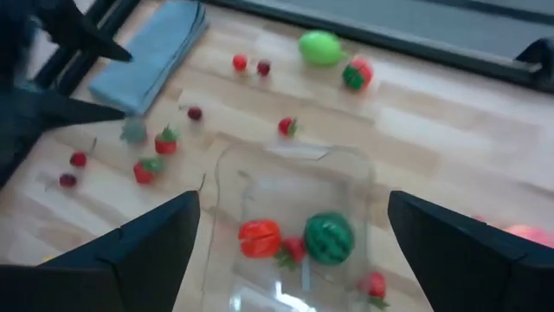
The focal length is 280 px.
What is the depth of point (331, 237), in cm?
31.7
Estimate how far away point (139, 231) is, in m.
0.071
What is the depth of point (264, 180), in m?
0.413
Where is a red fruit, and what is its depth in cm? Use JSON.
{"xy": [259, 237], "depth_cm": 33.5}
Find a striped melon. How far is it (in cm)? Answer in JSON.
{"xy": [329, 236], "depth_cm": 31.8}
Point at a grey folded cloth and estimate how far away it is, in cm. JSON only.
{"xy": [151, 65], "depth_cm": 49.9}
